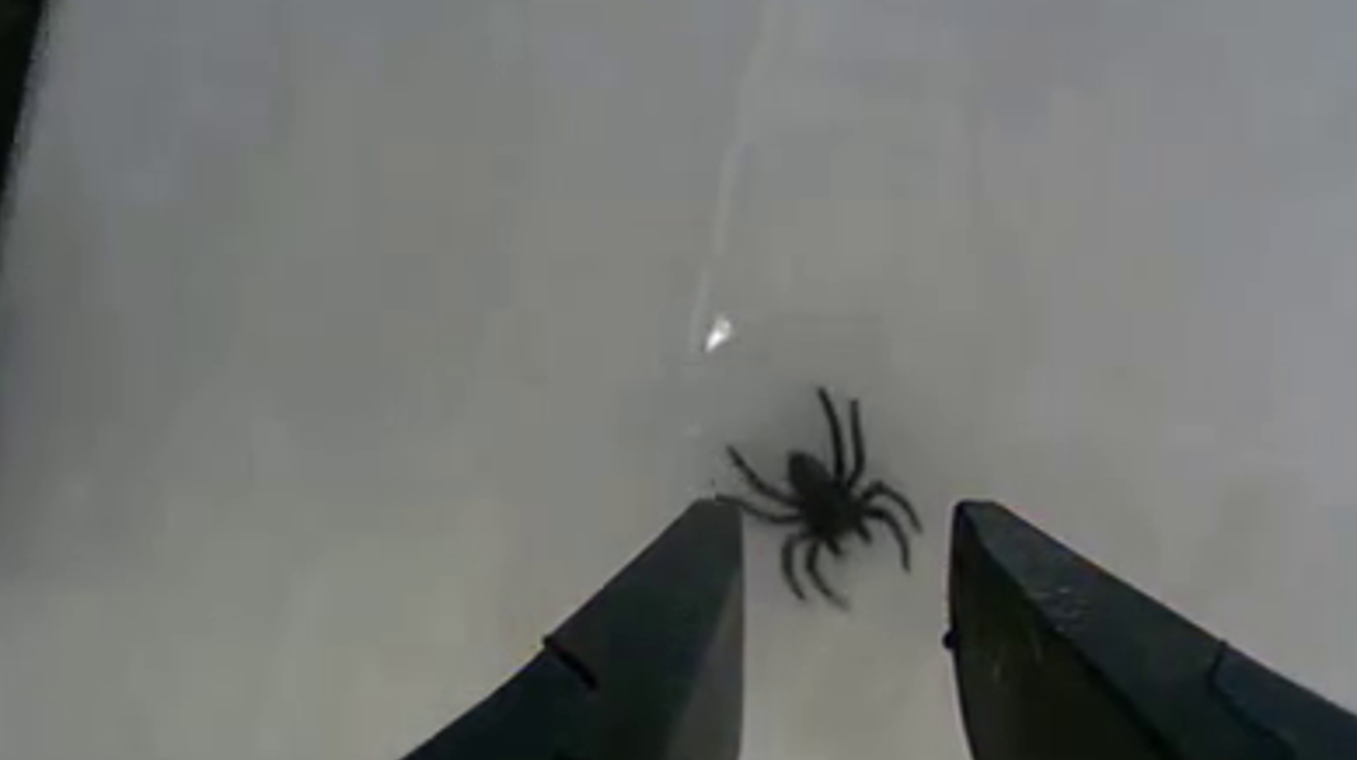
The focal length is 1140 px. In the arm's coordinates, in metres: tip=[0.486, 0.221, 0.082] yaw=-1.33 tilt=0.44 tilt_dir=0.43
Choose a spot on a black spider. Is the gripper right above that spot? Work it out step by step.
Black spider: at (828, 500)
Spot straight below the gripper: (876, 530)
Error right in the image ≈ -0.007 m
Error up in the image ≈ 0.005 m
Image right, in the arm's axes = (cos(yaw), sin(yaw)) = (cos(-1.33), sin(-1.33)) = (0.238, -0.971)
Image up, in the arm's axes = (-sin(yaw), cos(yaw)) = (0.971, 0.238)
Move = error right * image right + error up * image up = -0.007 * (0.238, -0.971) + 0.005 * (0.971, 0.238) = (0.003, 0.008) m
New position = tip + move = (0.486, 0.221) + (0.003, 0.008) = (0.489, 0.229) m
Length of the move = sqrt(0.003^2 + 0.008^2) = 0.009 m
Lined up (within 0.02 m)? 0.009 < 0.02, so yes
